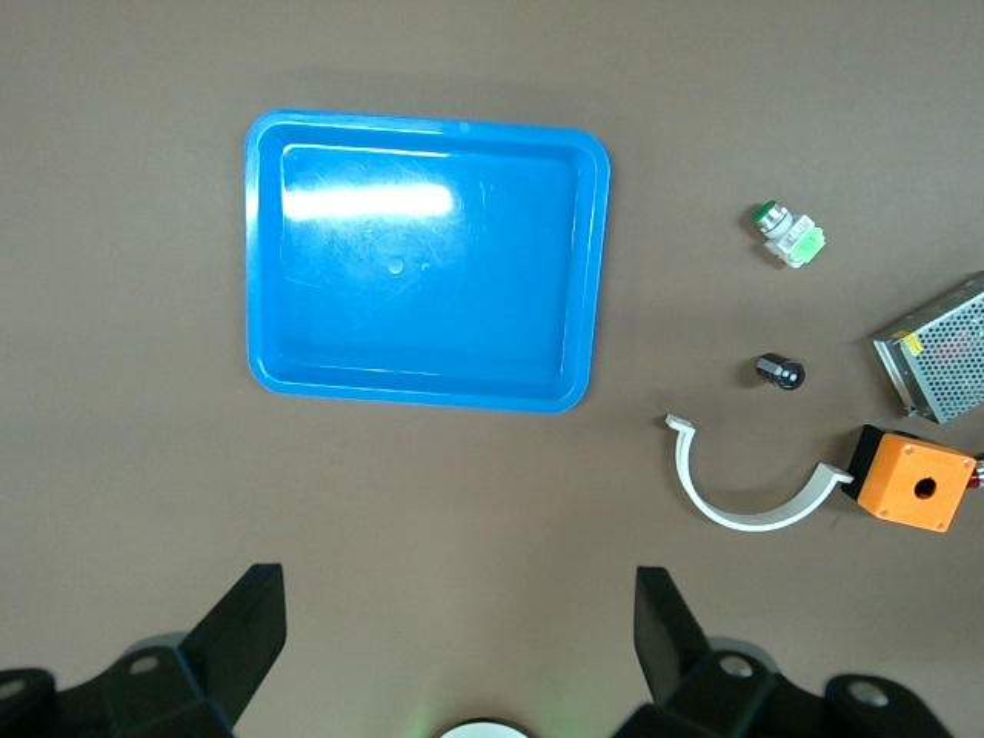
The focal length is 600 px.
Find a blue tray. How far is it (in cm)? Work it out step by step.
Pixel: (425, 252)
Edges: (247, 249), (598, 273)
Apparent size = sqrt((598 - 247)^2 + (273 - 249)^2) = 352 px
Physical size: about 33.0 cm
Distance = focal length * physical size / apparent size = 600 * 33.0 / 352 = 56.2 cm
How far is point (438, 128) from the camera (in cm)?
53.1
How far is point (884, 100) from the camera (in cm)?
54.7
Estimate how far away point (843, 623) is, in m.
0.662
